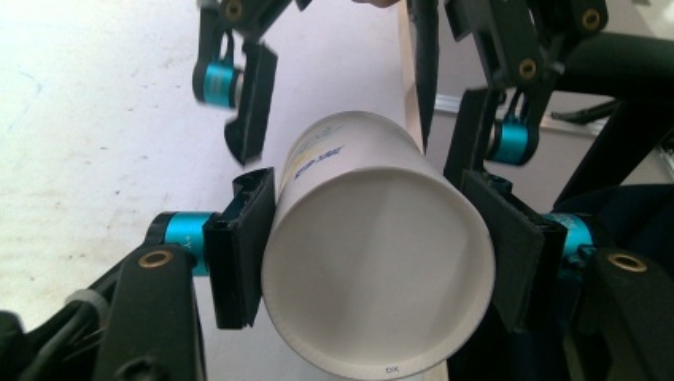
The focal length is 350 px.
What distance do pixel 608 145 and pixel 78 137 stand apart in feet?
1.66

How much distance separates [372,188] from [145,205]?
20.4 cm

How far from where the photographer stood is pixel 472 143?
0.12 metres

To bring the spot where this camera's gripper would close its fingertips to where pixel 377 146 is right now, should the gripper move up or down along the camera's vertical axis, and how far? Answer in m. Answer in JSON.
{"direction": "up", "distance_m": 0.018}

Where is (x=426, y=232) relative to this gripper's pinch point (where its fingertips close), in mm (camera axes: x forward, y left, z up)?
(-38, -10, -2)

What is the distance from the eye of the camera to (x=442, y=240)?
76 millimetres

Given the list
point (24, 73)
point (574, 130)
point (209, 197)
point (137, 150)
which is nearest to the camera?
point (209, 197)

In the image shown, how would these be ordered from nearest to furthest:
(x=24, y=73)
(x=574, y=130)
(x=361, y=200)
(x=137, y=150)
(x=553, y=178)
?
(x=361, y=200)
(x=137, y=150)
(x=24, y=73)
(x=553, y=178)
(x=574, y=130)

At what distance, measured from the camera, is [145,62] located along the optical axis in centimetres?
31.1

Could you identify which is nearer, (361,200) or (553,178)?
(361,200)

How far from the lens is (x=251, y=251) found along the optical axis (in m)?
0.08

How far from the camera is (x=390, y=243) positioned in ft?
0.25

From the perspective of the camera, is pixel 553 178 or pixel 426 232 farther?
pixel 553 178

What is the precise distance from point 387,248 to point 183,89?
27.7cm

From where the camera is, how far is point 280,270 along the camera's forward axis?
0.08 metres

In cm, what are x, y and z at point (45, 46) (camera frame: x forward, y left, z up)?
(31.5, 26.9, 13.2)

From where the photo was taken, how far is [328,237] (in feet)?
0.25

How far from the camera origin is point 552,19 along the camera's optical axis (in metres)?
0.11

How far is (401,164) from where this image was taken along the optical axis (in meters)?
0.07

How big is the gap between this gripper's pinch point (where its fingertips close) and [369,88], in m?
0.22

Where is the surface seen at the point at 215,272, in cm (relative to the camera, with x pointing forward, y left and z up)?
(7.4, 2.6, -1.8)

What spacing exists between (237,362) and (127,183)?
0.14m

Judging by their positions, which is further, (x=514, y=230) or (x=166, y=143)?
(x=166, y=143)

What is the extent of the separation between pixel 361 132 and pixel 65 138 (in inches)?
10.25

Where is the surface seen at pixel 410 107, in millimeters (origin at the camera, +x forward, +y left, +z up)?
(295, -63, 71)

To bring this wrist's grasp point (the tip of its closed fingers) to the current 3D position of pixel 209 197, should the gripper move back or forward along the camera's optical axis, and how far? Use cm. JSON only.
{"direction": "forward", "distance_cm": 11.9}

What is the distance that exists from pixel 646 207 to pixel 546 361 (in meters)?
0.15
